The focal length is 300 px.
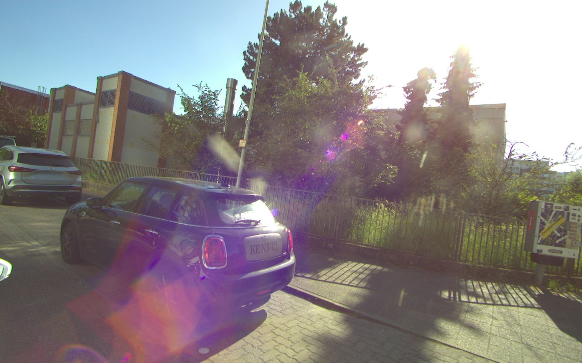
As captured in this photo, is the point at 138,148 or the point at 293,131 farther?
the point at 138,148

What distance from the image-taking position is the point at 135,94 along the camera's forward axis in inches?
683

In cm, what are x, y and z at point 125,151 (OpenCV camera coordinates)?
(-959, -214, 1723)

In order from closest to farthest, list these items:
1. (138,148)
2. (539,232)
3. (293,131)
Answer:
(539,232) < (293,131) < (138,148)

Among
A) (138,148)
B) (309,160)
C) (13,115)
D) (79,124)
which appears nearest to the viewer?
(309,160)

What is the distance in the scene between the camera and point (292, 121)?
11230 mm

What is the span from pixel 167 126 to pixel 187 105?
1.98 meters

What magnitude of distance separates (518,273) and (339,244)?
3784 millimetres

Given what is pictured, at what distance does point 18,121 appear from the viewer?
37.5 meters

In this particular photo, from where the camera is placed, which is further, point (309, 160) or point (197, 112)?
point (197, 112)

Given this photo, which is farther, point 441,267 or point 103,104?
point 103,104

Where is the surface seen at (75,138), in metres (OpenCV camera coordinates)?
(-14.43, -3.30, 19.87)

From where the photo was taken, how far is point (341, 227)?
25.1 feet

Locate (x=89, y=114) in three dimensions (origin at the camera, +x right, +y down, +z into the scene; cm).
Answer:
(-1294, -461, 1906)

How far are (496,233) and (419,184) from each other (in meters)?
6.97

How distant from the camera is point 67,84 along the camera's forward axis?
21411 millimetres

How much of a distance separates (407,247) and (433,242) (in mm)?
841

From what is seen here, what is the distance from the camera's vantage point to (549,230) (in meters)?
5.94

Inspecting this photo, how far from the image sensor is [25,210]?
7.86 metres

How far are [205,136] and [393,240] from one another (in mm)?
10378

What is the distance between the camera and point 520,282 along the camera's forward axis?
6.29m

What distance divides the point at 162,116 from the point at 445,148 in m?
15.6

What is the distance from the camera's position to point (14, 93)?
36953mm
